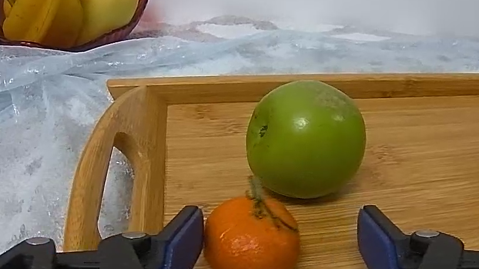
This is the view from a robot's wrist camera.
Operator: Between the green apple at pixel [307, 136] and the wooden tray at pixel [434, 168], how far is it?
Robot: That's roughly 0.107 m.
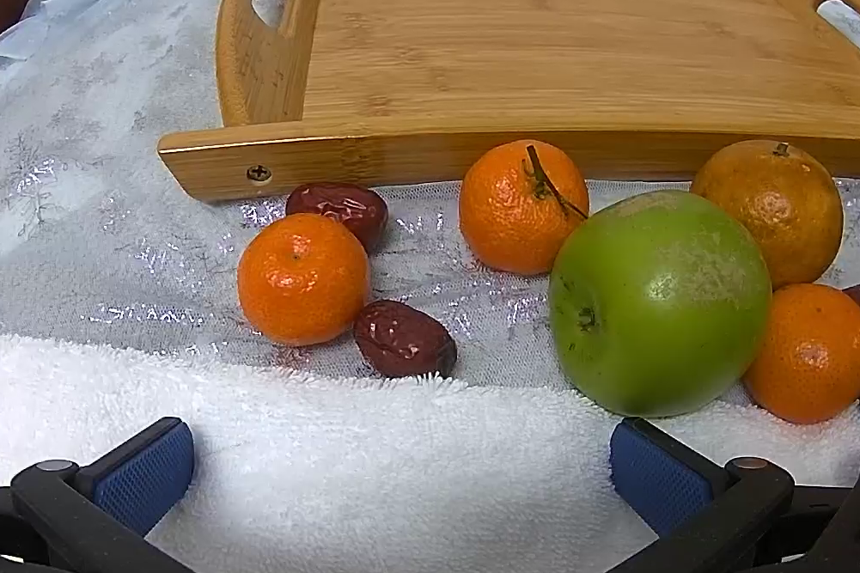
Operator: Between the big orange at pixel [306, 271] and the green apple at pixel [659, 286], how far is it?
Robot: That's roughly 0.088 m.
